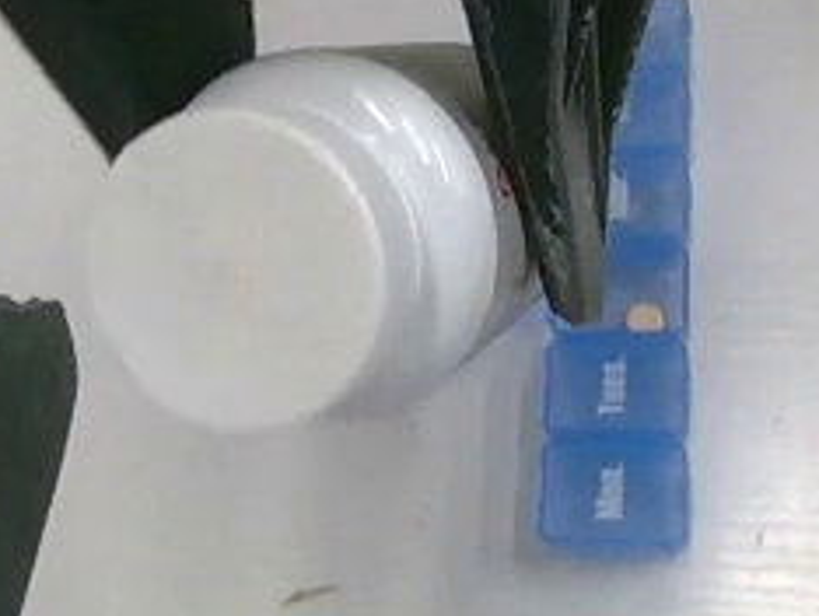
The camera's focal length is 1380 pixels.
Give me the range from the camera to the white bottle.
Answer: The depth is 6.2 in.
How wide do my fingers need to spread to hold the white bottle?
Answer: The white bottle: about 2.2 in.
